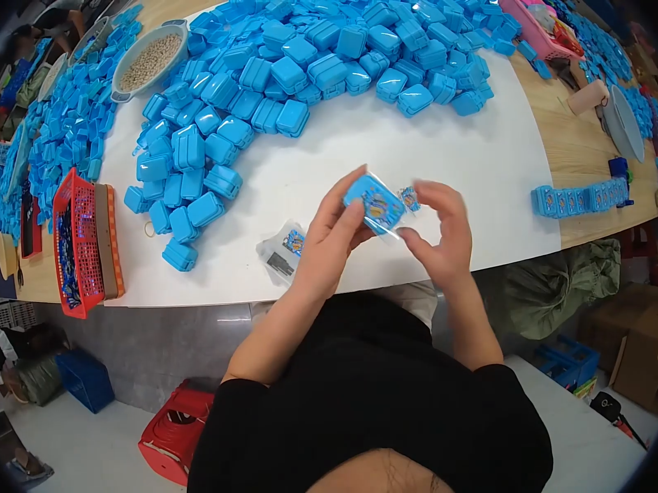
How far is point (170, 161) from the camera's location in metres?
0.36

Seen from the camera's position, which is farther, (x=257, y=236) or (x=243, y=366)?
(x=257, y=236)

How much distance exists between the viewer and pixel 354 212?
249 millimetres

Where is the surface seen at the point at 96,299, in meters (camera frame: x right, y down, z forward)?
(-0.471, 0.108, 0.338)

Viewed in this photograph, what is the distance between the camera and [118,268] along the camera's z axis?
415 millimetres

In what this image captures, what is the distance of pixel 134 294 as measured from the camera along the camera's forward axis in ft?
1.43

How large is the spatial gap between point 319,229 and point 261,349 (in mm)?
172

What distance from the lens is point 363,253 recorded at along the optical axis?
0.40 m

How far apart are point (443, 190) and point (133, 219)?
578 millimetres

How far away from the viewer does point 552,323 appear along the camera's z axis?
621 millimetres

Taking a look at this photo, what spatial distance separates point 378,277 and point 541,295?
684 mm

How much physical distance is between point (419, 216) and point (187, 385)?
1478mm

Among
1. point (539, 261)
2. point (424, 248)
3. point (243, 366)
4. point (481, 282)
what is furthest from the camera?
point (481, 282)

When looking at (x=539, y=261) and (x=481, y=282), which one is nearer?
(x=539, y=261)

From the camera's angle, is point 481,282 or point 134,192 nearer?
point 134,192

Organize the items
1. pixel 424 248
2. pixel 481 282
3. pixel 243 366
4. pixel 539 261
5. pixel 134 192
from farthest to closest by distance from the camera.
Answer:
1. pixel 481 282
2. pixel 539 261
3. pixel 134 192
4. pixel 243 366
5. pixel 424 248

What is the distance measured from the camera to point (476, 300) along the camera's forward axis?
0.28 m

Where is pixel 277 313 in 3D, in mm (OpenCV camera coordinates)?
(-60, 79, 288)

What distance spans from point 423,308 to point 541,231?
324 mm

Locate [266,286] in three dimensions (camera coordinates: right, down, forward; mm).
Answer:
(-107, 68, 421)

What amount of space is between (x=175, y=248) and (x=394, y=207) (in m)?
0.36

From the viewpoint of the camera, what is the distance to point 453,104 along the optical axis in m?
0.38

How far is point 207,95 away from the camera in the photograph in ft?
1.10
